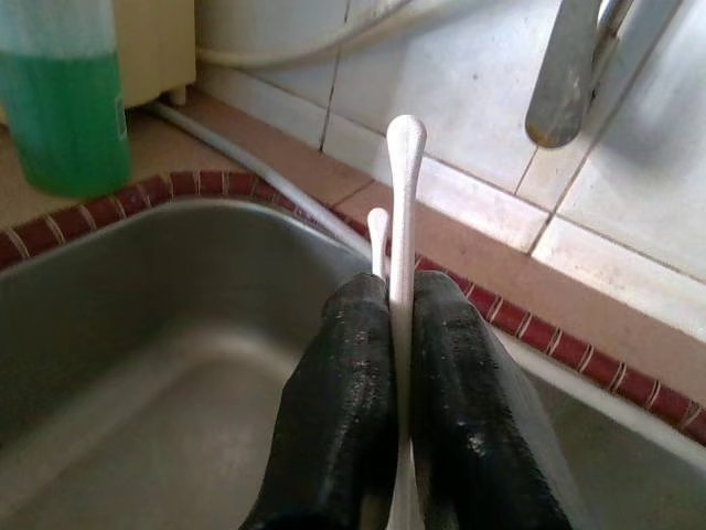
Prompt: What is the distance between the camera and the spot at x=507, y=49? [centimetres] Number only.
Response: 27.7

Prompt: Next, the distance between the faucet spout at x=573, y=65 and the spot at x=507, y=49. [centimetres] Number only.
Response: 8.6

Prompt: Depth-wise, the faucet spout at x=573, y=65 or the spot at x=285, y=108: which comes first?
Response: faucet spout at x=573, y=65

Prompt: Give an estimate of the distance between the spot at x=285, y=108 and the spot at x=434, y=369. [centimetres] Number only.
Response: 35.8

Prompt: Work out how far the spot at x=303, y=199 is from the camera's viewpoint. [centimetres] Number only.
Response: 31.4

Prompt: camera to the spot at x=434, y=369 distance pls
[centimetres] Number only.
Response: 6.4

